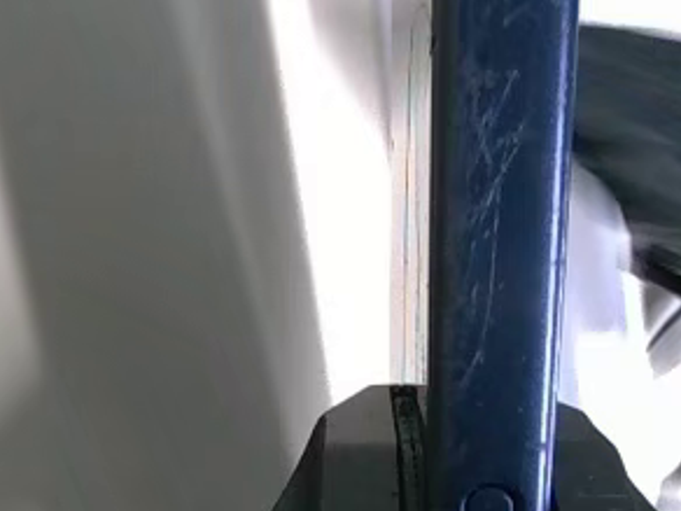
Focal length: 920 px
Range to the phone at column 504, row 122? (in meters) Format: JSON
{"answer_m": 0.065}
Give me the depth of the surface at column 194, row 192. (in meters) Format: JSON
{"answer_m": 0.136}
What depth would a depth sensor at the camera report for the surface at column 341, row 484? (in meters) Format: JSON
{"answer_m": 0.072}
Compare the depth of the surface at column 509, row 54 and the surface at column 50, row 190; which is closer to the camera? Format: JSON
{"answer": "surface at column 509, row 54"}
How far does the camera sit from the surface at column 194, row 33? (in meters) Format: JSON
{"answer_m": 0.144}
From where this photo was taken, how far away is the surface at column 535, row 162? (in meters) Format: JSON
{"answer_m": 0.065}
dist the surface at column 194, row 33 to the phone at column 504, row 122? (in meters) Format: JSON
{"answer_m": 0.089}
